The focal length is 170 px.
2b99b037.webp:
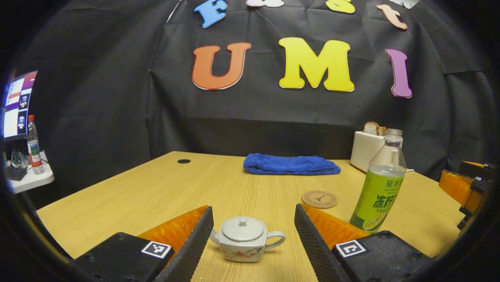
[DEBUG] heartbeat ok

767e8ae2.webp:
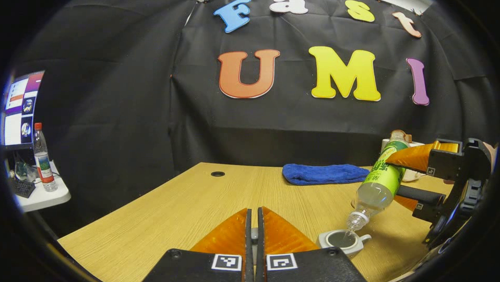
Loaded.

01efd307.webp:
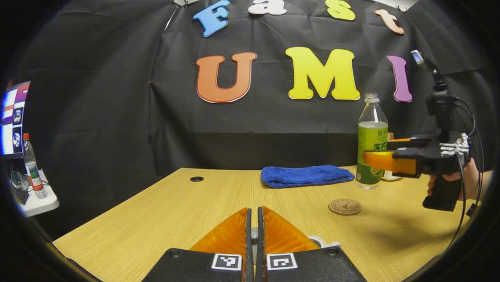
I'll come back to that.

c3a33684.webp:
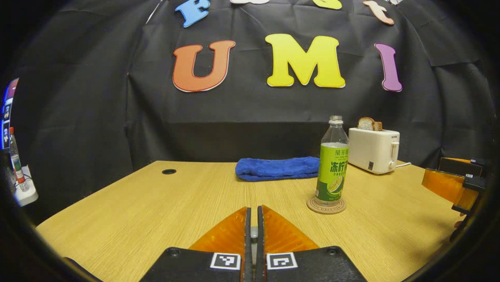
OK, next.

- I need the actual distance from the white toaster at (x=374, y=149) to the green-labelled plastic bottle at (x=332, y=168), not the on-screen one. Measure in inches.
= 10.7
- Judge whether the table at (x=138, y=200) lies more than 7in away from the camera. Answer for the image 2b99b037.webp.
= yes
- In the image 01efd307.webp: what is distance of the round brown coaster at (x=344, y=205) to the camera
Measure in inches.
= 13.5
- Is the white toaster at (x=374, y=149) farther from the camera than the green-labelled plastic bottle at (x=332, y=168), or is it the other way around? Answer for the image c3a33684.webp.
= white toaster
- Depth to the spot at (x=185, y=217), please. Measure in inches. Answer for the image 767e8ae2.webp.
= 11.9
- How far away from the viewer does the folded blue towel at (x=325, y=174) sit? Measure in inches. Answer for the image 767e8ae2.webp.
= 21.1
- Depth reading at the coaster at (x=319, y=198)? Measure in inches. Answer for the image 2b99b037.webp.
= 13.5
